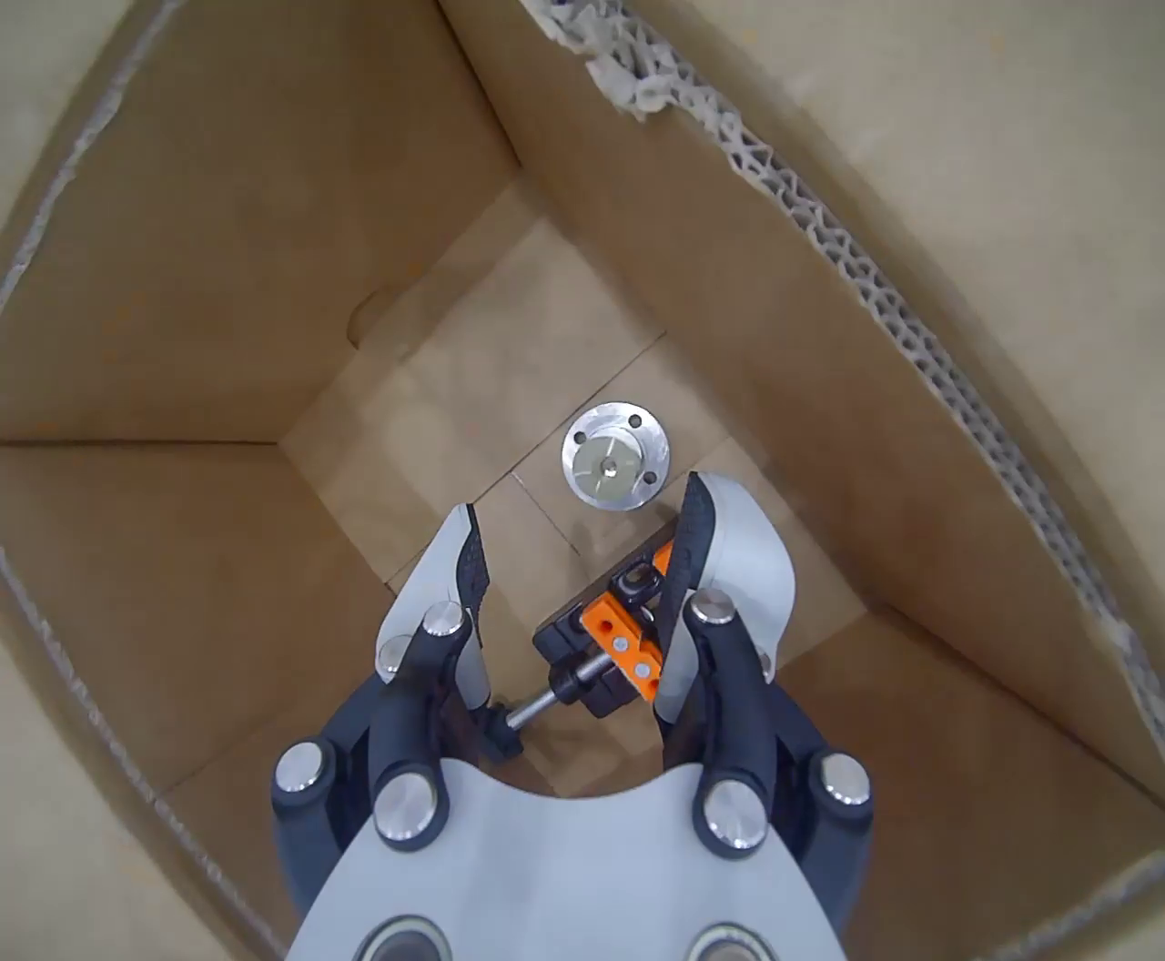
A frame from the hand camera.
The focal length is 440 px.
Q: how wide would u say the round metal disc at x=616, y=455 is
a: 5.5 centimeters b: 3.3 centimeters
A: a
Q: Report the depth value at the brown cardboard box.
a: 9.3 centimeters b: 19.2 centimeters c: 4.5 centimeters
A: b
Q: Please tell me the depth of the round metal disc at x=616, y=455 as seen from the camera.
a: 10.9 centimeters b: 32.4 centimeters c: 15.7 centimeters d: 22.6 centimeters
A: d
